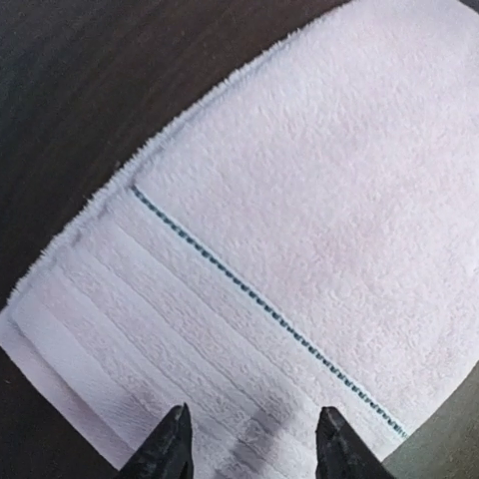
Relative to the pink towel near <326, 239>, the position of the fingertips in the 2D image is lower.
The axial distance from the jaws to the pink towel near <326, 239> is 6 cm.
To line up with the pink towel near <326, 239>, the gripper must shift right.
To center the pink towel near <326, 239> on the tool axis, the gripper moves 3 cm right and 4 cm up.
